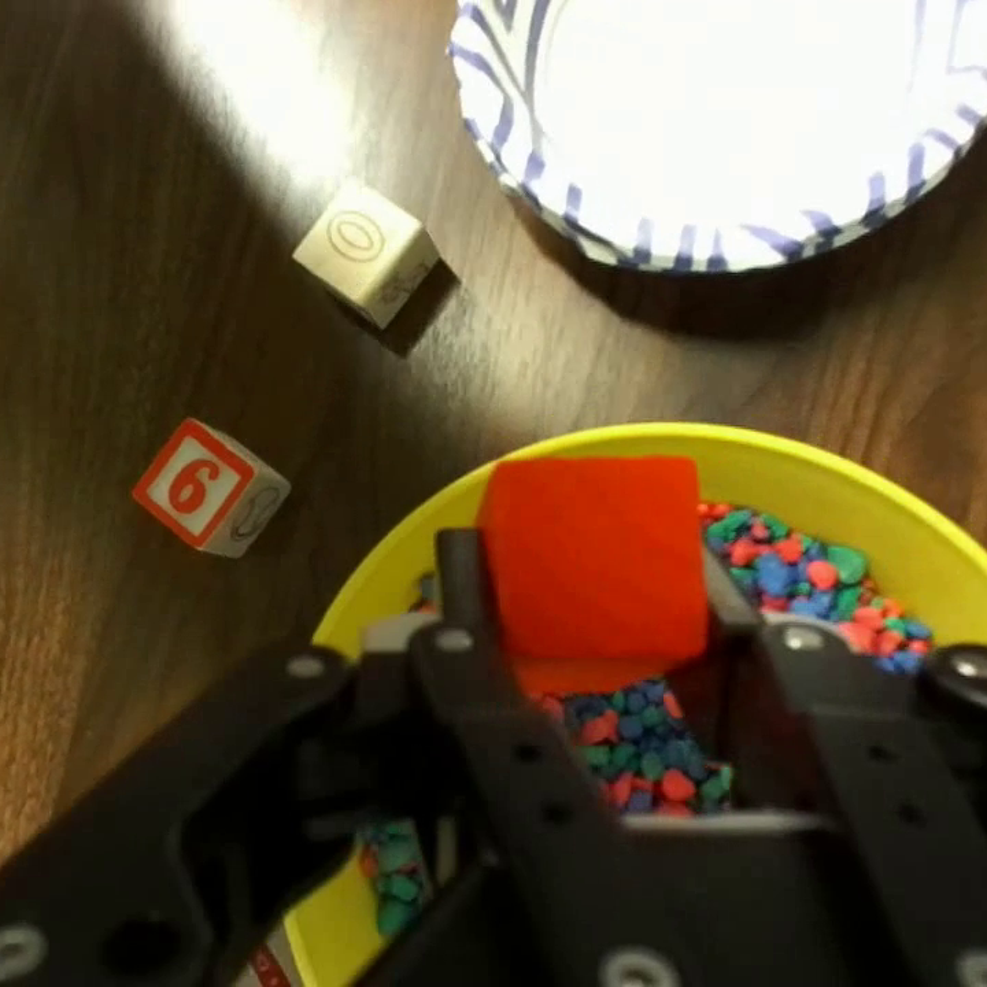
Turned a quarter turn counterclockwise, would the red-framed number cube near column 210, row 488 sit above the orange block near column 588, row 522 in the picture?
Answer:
no
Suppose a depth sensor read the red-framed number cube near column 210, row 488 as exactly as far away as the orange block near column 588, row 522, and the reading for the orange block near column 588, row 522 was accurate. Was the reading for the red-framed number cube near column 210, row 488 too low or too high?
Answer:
too low
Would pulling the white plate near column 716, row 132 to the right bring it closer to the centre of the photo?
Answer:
no
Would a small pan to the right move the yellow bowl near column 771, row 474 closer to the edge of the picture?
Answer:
no
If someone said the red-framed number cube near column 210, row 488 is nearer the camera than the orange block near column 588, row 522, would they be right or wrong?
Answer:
wrong
